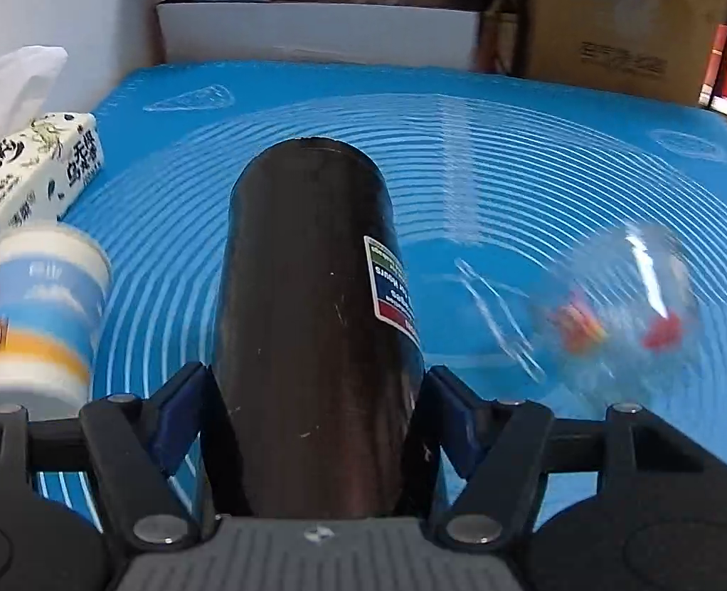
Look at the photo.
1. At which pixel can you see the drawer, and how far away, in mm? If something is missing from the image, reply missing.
missing
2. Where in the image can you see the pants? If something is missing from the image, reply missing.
missing
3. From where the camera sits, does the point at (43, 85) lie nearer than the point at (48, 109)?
yes
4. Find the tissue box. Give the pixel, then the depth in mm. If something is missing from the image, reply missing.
(13, 189), 264 millimetres
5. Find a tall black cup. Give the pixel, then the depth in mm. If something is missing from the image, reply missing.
(311, 295), 141 millimetres
